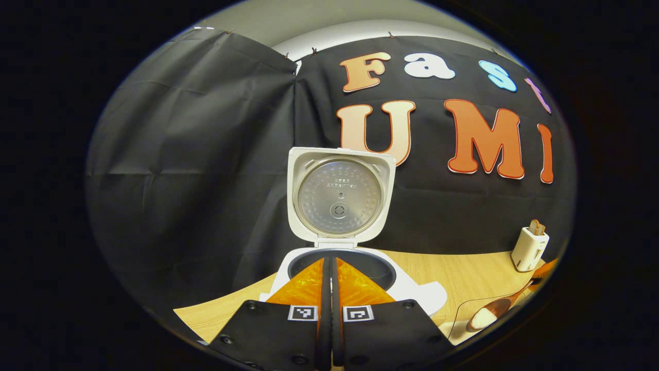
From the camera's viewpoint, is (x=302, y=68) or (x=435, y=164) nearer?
(x=435, y=164)

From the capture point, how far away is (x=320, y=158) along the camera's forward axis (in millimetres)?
341

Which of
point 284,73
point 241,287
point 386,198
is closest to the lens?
point 386,198

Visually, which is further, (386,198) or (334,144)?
(334,144)

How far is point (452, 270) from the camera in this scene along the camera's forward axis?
38.1 centimetres

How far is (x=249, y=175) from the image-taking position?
67.5cm

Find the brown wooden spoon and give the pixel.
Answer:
(494, 308)

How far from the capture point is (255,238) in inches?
26.07

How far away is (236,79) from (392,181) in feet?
2.941

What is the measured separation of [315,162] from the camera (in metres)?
0.343

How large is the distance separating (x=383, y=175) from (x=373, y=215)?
10.8 centimetres

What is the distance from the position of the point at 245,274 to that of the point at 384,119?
95.2 centimetres

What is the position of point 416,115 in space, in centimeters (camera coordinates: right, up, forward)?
(31.5, 29.4, 47.7)

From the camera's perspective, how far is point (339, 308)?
7.1 cm

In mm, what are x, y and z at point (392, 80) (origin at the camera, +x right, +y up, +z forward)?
(274, 524, 524)

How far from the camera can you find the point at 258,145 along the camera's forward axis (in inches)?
28.13

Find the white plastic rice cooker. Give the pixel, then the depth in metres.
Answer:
(376,273), 0.279 metres

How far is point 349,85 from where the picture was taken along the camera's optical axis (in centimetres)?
66.0

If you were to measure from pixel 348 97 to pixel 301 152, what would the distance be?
1.765ft
